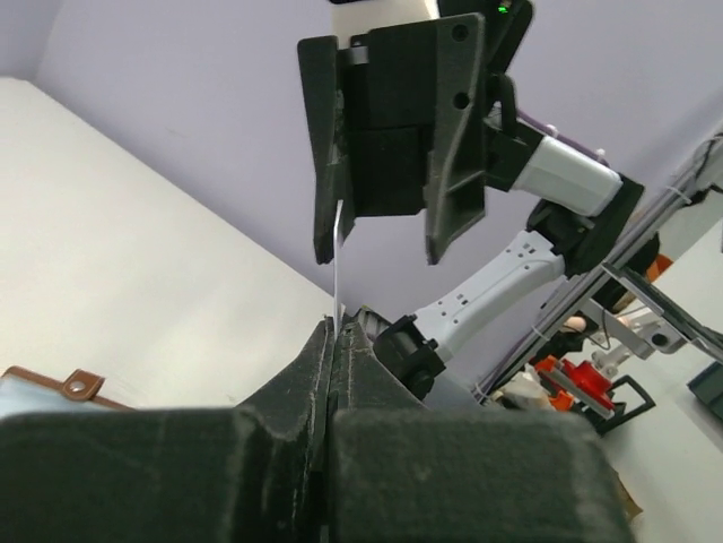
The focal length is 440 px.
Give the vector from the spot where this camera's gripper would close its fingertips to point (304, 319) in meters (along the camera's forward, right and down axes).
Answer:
(0.576, -0.092, 0.051)

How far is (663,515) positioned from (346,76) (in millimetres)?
2890

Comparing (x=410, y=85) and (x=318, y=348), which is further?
(x=410, y=85)

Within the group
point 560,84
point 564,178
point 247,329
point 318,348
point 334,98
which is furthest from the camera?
point 560,84

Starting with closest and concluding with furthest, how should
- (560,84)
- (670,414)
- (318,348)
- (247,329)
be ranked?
(318,348) < (247,329) < (560,84) < (670,414)

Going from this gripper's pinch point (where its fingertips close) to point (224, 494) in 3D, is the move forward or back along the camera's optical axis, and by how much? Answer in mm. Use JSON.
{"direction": "back", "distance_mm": 115}

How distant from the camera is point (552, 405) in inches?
38.10

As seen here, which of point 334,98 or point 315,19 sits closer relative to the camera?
point 334,98

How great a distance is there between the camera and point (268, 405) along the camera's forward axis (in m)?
0.079

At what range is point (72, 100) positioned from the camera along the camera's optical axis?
815 mm

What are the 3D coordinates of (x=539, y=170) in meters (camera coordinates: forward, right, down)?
(0.399, 0.158, -0.097)

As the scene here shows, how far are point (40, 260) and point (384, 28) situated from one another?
0.449m

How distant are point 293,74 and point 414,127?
604 millimetres

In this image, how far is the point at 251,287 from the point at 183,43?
44.7 centimetres

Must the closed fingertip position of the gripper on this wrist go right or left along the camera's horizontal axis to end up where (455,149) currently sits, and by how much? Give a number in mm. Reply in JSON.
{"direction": "right", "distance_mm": 49}

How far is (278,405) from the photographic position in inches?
3.10

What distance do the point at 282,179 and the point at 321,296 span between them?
0.752 feet

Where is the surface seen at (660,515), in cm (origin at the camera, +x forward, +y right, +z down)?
(228.4, 154.5, 124.2)

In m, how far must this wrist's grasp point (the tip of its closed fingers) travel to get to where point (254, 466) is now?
0.108

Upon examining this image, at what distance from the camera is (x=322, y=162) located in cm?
21.4

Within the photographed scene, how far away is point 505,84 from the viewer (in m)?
0.318

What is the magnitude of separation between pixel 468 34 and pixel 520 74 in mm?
598

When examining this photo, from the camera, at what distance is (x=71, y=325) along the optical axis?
0.431m

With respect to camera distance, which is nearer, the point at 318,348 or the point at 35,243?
the point at 318,348

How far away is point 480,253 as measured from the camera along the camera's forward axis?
0.830m

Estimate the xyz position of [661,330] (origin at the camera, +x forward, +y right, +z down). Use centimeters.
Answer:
(78.6, 53.4, 9.7)

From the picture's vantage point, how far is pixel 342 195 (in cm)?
22.6
